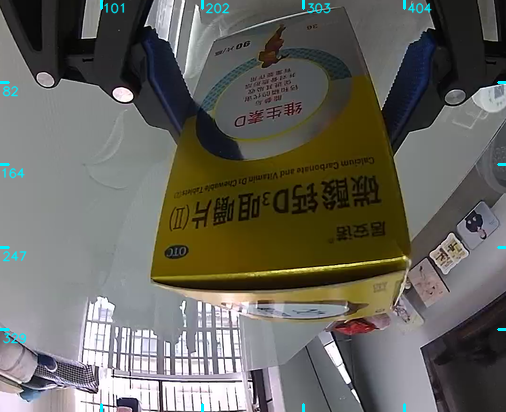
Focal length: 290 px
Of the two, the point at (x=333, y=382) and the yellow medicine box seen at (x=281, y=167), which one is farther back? point at (x=333, y=382)
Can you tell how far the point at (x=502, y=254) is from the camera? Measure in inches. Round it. 31
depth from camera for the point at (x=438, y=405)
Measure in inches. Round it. 34
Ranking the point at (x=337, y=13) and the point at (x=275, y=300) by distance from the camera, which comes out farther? point at (x=337, y=13)
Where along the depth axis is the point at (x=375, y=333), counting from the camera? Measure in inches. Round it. 62
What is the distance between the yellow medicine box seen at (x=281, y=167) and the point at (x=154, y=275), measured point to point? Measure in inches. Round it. 2
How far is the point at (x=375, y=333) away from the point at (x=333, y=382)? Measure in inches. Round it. 19
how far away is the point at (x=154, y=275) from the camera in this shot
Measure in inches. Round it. 3
